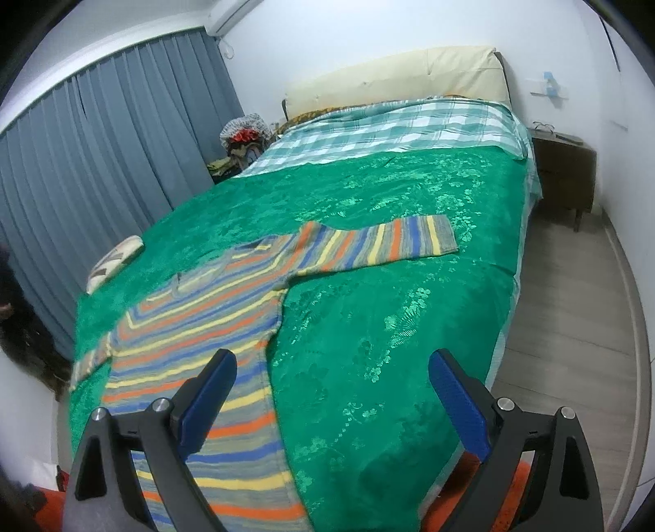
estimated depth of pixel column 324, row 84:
134.7 cm
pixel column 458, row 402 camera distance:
7.8 cm
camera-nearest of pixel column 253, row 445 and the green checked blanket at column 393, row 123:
Pixel column 253, row 445
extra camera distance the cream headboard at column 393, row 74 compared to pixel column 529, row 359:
45.8 cm
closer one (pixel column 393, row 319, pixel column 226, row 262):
Pixel column 393, row 319
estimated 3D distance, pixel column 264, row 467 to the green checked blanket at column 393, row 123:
130.3 cm
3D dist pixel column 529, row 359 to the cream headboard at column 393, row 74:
150.2 cm
